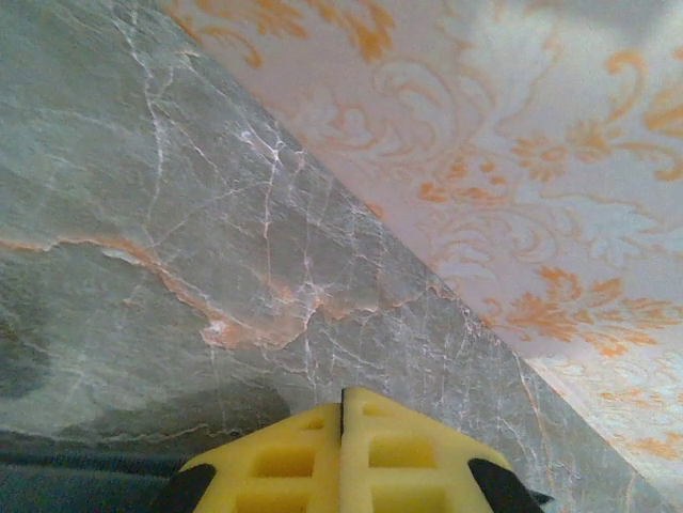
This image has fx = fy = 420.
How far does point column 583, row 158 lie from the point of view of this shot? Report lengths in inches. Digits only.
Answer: 3.5
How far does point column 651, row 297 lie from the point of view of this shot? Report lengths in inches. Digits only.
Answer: 4.7
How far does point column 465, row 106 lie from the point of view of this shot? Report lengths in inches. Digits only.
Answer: 3.4
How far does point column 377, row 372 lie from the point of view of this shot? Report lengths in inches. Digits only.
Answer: 4.6
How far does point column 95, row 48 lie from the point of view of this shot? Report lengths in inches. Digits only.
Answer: 3.1
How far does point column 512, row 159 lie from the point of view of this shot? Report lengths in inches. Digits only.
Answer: 3.7
